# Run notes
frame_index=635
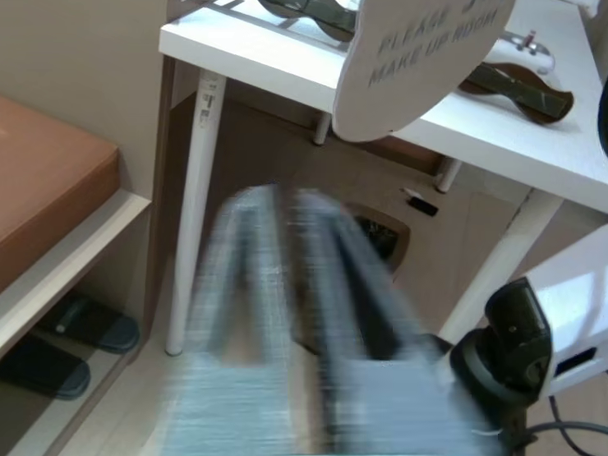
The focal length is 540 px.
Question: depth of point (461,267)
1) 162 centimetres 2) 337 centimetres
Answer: 1

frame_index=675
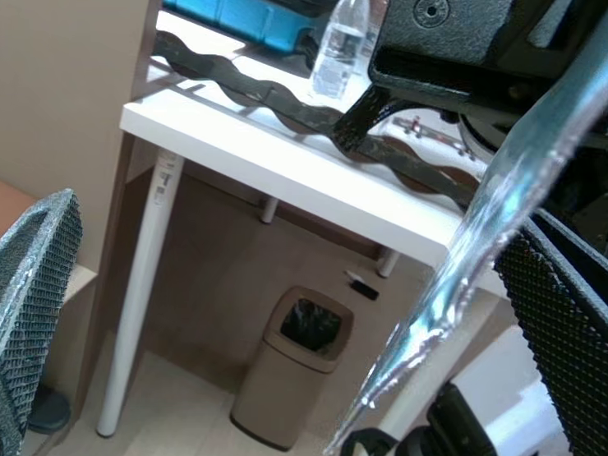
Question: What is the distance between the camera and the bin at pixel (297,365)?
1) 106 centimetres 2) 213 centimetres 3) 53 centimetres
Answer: 1

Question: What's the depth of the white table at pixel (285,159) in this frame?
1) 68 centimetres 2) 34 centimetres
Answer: 1

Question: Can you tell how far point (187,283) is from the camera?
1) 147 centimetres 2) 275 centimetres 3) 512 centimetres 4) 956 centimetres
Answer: 1

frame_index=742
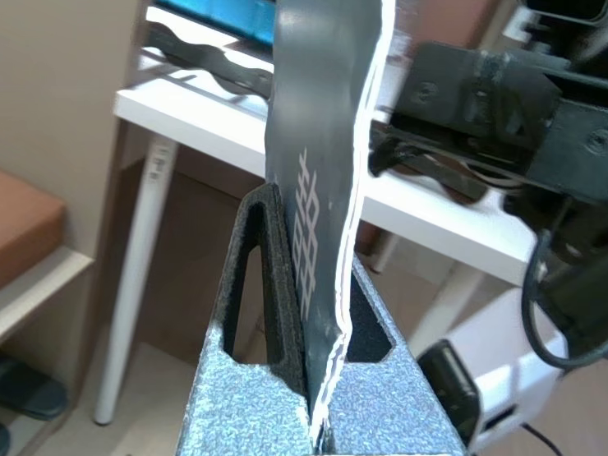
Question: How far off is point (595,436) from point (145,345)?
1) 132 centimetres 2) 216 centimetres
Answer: 1

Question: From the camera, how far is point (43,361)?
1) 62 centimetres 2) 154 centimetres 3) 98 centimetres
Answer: 3

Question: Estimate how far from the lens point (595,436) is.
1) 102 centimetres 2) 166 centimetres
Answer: 2

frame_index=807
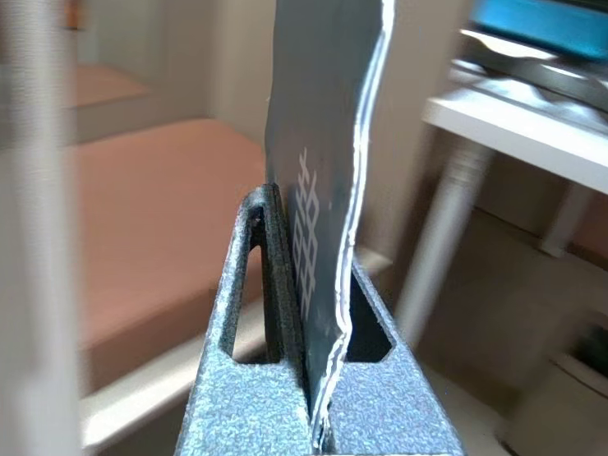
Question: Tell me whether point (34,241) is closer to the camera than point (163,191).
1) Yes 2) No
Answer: 1

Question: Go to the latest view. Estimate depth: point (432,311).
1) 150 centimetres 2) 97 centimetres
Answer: 1

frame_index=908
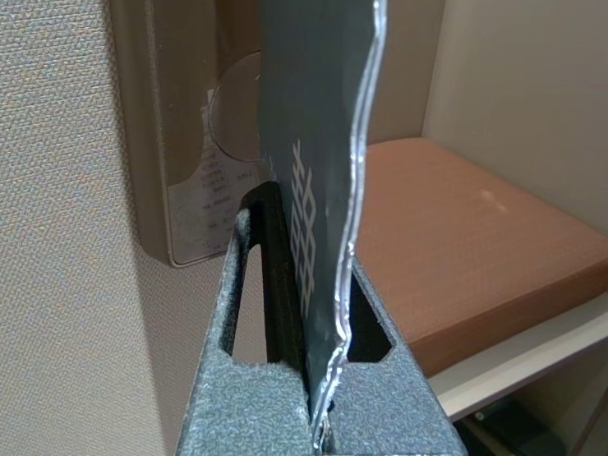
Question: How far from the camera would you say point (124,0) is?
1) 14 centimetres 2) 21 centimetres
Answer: 1

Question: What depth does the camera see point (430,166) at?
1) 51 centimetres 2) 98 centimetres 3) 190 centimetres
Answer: 2

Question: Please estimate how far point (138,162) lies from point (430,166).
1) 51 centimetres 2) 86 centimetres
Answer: 2

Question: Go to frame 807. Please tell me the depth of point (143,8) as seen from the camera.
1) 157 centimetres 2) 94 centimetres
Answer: 2

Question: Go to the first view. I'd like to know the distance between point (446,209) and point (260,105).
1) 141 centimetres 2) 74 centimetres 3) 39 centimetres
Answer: 2

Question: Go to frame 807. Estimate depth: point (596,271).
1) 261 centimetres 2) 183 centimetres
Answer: 2

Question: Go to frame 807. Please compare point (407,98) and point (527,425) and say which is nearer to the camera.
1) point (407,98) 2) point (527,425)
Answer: 1

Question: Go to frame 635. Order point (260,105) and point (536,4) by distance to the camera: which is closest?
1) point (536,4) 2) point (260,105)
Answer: 1

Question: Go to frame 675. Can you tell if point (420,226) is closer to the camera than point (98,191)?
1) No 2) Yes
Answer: 2

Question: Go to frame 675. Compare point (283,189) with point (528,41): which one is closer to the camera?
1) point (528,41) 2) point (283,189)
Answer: 1

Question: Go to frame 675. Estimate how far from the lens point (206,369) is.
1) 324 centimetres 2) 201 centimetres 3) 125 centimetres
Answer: 3

